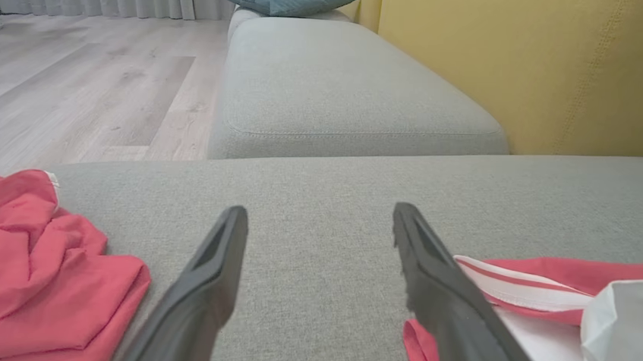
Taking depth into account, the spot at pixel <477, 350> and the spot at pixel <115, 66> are 2.34 m apart.
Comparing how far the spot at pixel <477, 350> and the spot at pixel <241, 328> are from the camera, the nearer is the spot at pixel <477, 350>.
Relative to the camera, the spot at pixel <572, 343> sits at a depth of 0.21 m.
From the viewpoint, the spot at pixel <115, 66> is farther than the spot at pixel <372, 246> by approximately 1.68 m.
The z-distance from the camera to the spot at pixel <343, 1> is 1.71 m.
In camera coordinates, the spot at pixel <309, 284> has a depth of 0.27 m.
